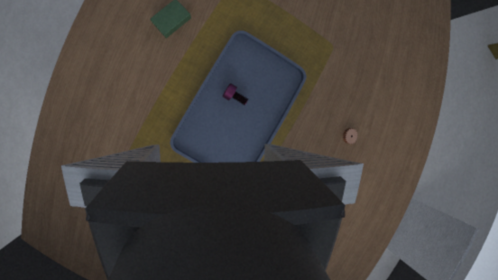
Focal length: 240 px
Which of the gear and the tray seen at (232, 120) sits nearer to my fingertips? The tray
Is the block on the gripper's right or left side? Left
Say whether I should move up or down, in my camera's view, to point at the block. Up
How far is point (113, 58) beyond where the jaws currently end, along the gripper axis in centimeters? 33.7cm
